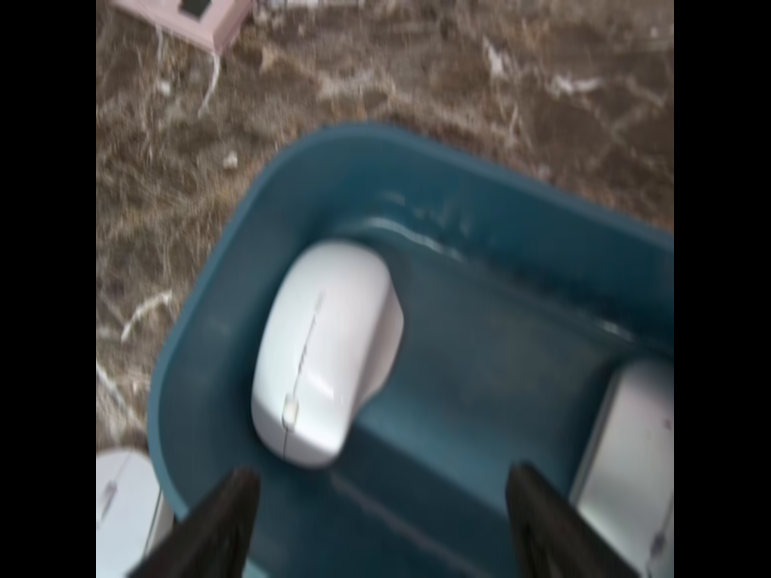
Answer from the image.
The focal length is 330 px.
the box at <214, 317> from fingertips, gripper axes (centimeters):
7 to the left; 2 up; 6 forward
